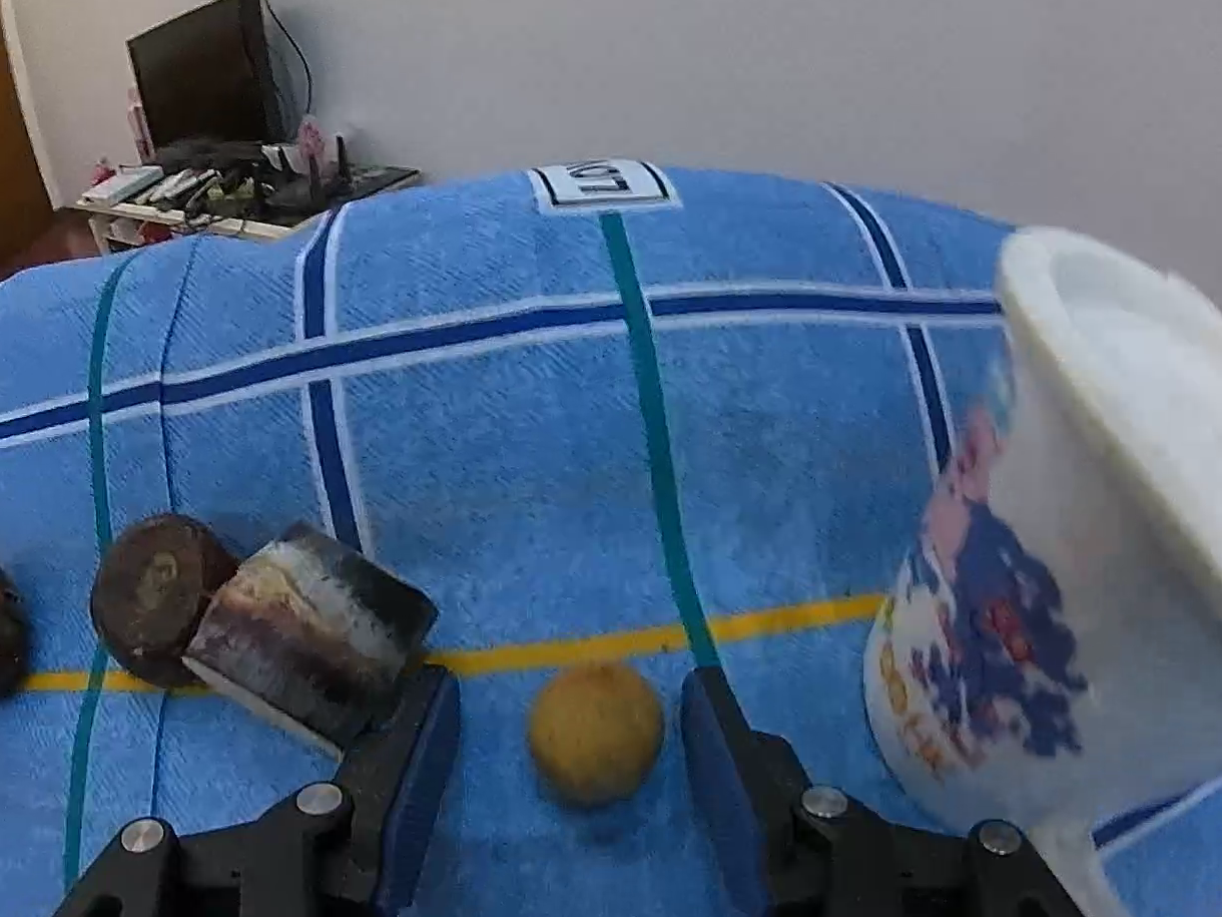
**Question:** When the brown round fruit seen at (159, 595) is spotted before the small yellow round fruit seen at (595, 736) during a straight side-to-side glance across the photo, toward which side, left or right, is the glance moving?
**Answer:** Right

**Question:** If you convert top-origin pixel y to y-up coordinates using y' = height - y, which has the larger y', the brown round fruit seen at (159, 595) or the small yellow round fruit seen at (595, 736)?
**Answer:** The brown round fruit

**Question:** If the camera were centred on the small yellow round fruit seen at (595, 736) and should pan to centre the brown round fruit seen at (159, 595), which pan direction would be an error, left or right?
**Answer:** Right

